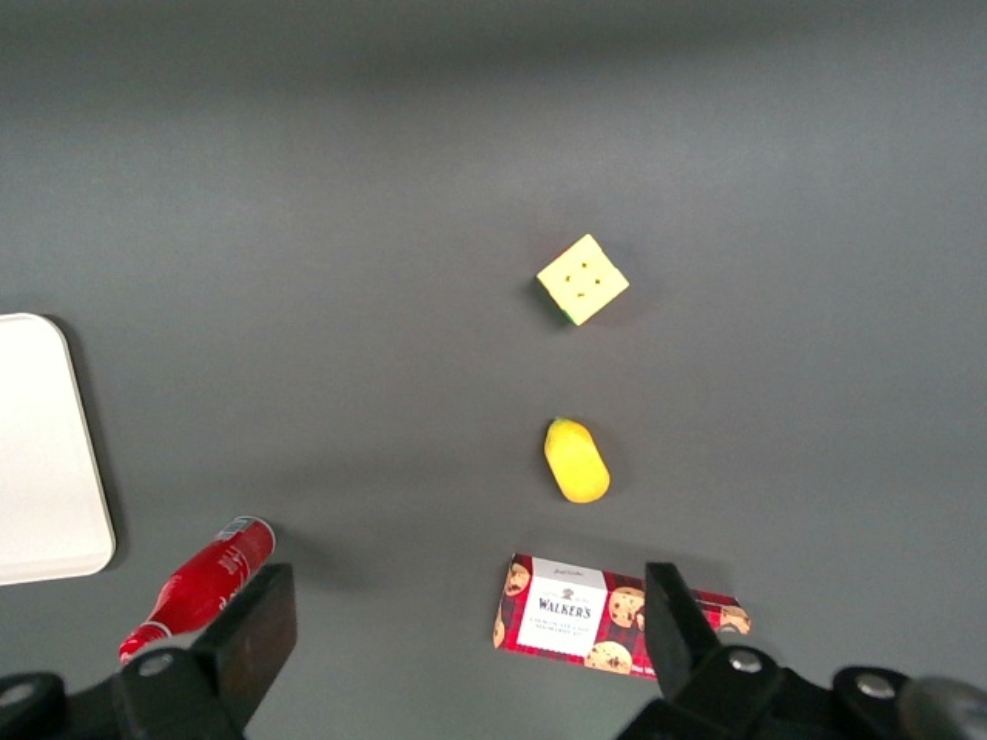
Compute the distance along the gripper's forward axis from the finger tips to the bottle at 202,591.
Roughly 0.312 metres

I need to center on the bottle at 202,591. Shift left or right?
Left

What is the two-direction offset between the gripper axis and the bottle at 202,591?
0.238 metres left, then 0.171 metres down

